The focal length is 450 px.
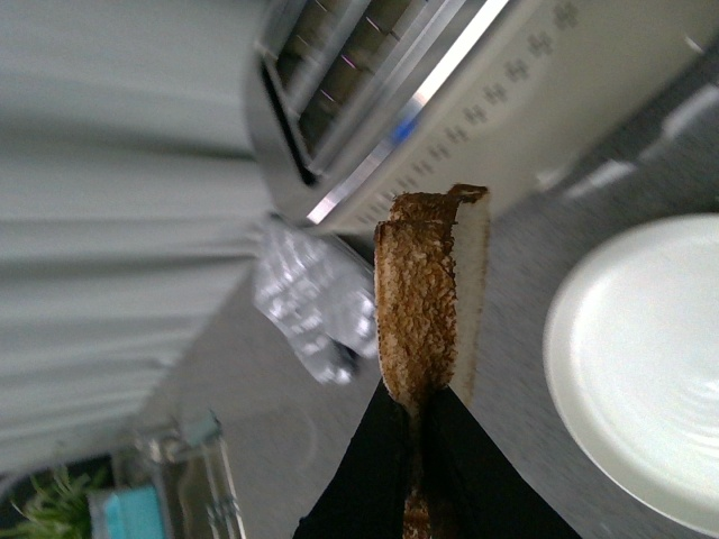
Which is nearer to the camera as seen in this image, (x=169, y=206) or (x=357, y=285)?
(x=357, y=285)

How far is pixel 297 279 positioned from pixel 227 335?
328mm

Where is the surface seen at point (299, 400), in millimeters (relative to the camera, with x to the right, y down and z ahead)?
(-86, 177, 631)

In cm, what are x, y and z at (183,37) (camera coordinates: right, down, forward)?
(-13.1, -17.6, 32.8)

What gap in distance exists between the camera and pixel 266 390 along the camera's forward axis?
0.711 metres

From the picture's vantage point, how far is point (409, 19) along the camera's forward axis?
190 millimetres

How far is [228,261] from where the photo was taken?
673 mm

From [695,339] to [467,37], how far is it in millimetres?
226

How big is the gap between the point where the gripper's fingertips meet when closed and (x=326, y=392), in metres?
0.499

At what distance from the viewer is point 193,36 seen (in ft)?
1.088

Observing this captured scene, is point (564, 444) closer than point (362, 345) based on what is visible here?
Yes

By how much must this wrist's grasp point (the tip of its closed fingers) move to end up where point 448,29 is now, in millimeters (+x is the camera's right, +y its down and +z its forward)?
(27, -119, 75)

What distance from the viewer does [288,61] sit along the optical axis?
270mm

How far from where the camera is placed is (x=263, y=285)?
62.6 centimetres

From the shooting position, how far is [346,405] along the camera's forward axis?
1.794 feet

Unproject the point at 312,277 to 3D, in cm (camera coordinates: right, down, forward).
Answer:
(-5.6, 0.3, 53.3)

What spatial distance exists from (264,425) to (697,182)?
651 millimetres

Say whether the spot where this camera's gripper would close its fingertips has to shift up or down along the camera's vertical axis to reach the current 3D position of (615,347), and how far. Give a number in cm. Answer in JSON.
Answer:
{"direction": "down", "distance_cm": 2.7}

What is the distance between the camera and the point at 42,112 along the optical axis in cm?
38.9

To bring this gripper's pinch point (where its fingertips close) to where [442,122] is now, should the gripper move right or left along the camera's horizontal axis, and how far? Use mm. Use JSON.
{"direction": "right", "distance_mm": 30}

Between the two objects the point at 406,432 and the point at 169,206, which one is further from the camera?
the point at 169,206

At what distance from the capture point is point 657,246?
10.55 inches

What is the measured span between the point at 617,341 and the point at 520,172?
0.132m

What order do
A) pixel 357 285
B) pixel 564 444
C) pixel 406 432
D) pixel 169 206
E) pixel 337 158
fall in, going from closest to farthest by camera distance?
pixel 406 432 < pixel 337 158 < pixel 564 444 < pixel 357 285 < pixel 169 206

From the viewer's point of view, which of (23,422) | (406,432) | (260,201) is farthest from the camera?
(23,422)

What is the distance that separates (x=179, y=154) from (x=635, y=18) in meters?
0.418
